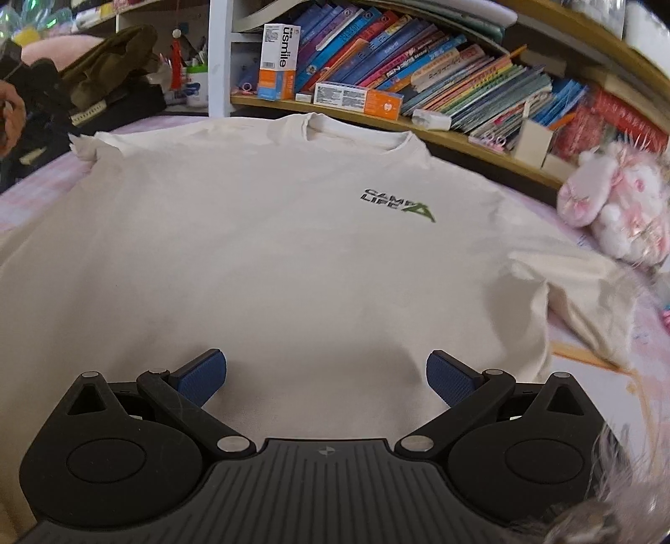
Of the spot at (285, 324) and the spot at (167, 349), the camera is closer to the spot at (167, 349).
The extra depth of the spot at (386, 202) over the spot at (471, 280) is 75 millimetres.
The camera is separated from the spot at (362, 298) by 199 millimetres.
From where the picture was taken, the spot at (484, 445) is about 51 millimetres away.
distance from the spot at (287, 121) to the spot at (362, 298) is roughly 350 millimetres
